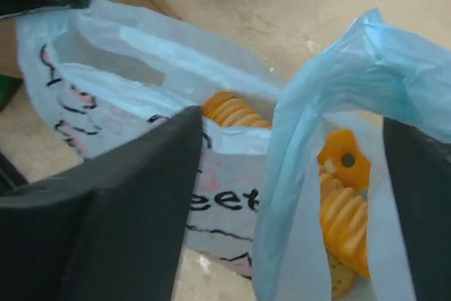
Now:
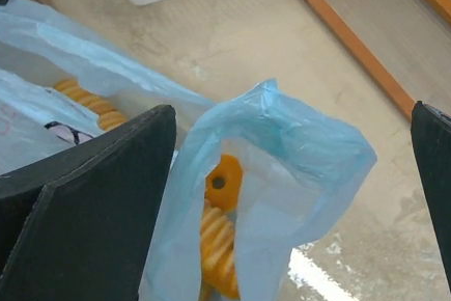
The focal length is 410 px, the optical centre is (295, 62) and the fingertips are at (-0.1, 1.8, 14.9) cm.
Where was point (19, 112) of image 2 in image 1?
[125, 111]
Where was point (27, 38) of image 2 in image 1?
[114, 42]
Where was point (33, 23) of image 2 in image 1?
[116, 26]
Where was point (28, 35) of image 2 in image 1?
[113, 39]
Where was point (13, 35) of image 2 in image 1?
[103, 40]
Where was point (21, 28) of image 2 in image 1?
[106, 32]
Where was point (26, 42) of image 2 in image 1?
[115, 45]
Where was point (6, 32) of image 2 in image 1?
[97, 37]
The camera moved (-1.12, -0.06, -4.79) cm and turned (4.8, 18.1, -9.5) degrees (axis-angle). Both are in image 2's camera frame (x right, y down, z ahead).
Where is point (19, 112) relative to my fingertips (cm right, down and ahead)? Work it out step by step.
In image 1: (125, 111)
Lens distortion: small
Corrected for the turn = (125, 111) rotated by (-4.8, -18.1, 9.5) degrees = (-71, 113)
Parallax in x = -71 − 19 = -90 px
Pixels from centre = -71 − 295 = -366 px
Depth = (focal length × move right − pixels from centre × move ahead) ÷ parallax = (410 × (-1.12) − (-366) × (-4.79)) ÷ (-90) = (-459.2 − 1753.14) ÷ (-90) = -2212.34 ÷ (-90) = 24.6 cm
Right of the camera ≈ -16.9 cm
Down from the camera ≈ 3.1 cm
From the fingertips = (right, down, depth) − fingertips = (-16.9, 3.1, 24.6) − (-0.1, 1.8, 14.9) = (-16.8, 1.3, 9.7) cm
Between the fingers? no
